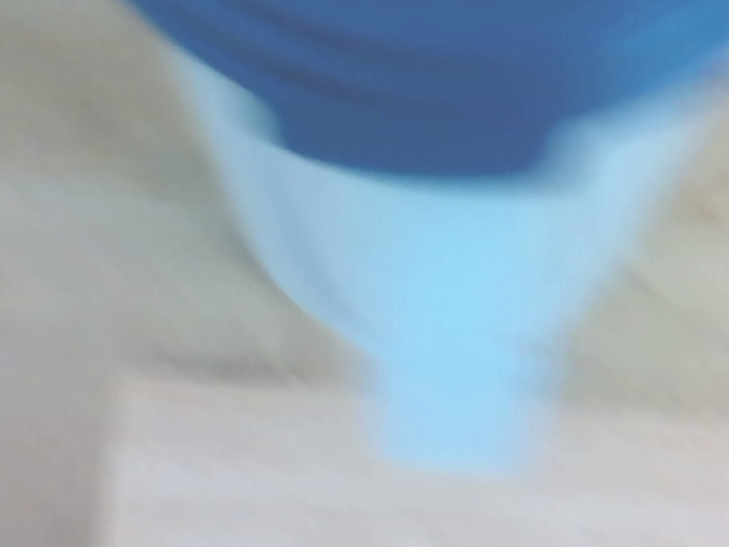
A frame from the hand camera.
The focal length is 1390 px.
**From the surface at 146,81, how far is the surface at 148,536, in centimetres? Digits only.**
12.5

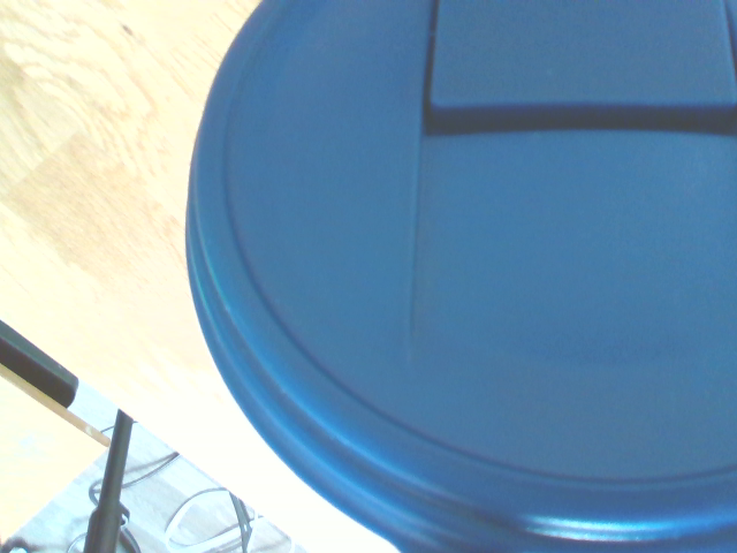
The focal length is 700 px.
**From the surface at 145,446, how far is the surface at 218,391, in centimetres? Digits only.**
126.3

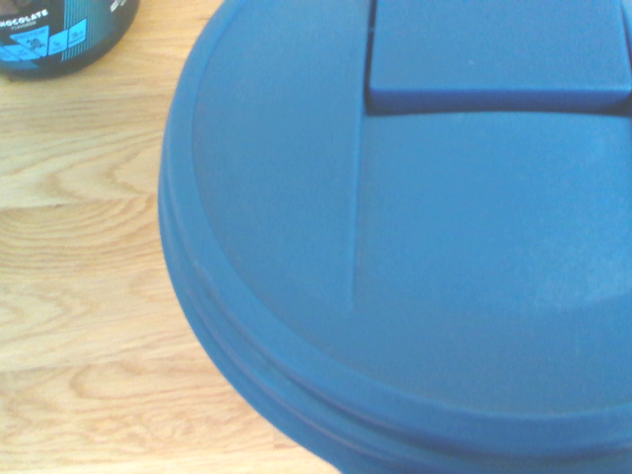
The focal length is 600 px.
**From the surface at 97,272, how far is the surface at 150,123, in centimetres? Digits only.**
10.3

